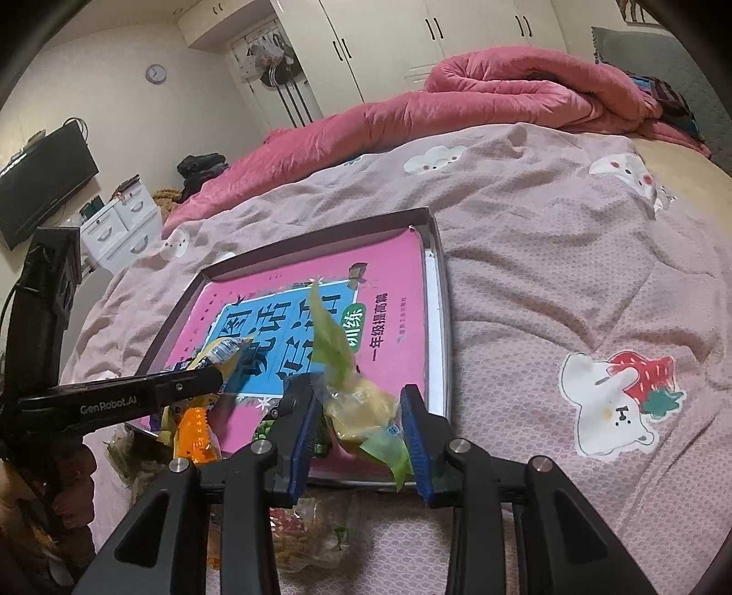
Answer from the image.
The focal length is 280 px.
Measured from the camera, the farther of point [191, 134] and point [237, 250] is point [191, 134].
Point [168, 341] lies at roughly 0.274 m from the camera.
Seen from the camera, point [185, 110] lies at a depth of 1.615 m.
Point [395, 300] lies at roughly 0.211 m from the camera.
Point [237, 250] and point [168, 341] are 0.177 m apart.
